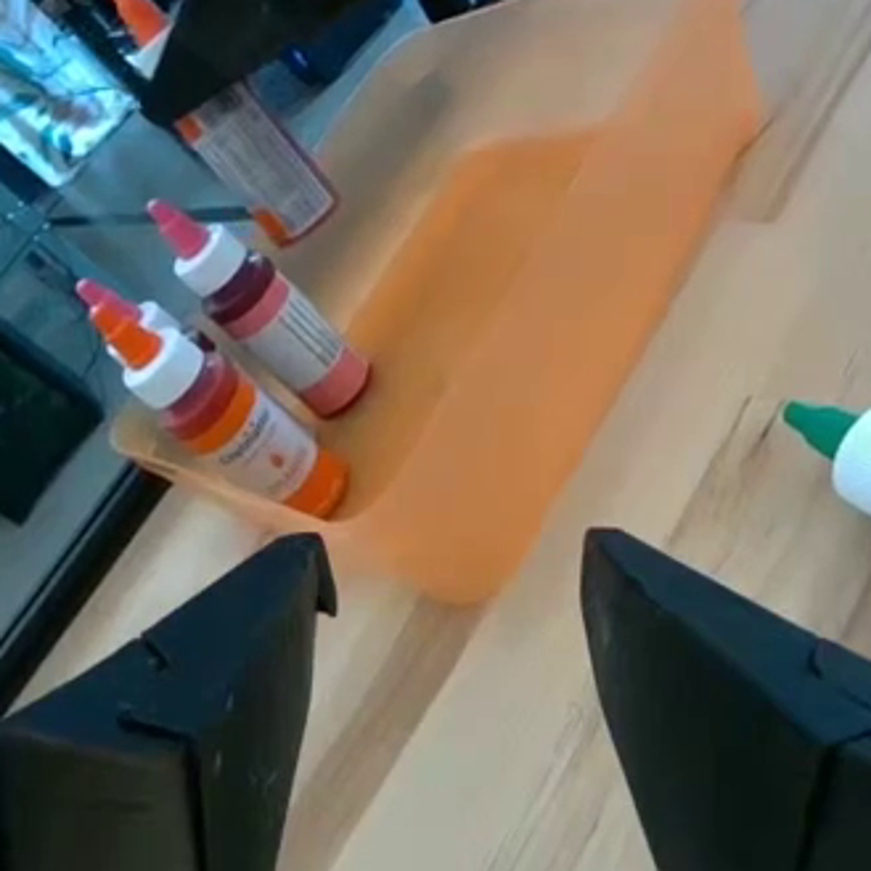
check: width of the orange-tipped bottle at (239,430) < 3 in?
yes
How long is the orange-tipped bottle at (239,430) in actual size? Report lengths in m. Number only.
0.116
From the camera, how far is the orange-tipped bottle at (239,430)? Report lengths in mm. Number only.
311
